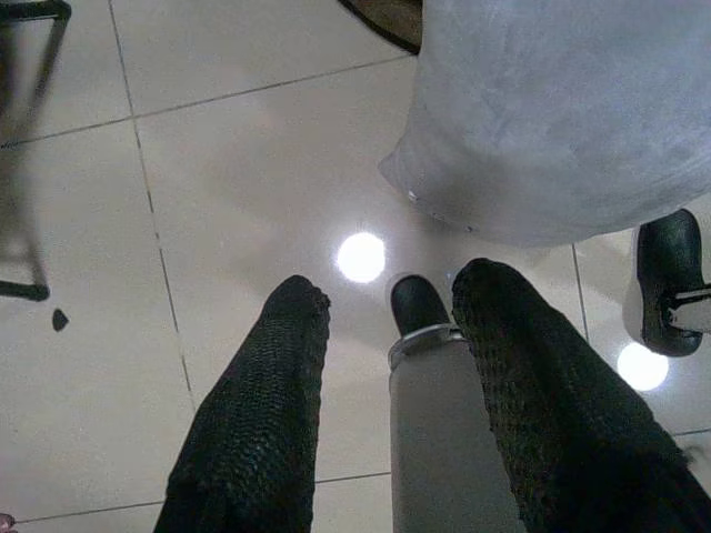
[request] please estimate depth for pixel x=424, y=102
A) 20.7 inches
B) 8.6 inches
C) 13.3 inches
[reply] C
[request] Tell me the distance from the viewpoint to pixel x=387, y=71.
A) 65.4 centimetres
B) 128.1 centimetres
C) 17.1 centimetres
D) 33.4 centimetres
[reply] A
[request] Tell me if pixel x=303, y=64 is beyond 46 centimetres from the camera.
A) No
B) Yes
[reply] B
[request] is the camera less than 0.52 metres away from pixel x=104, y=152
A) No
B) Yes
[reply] A
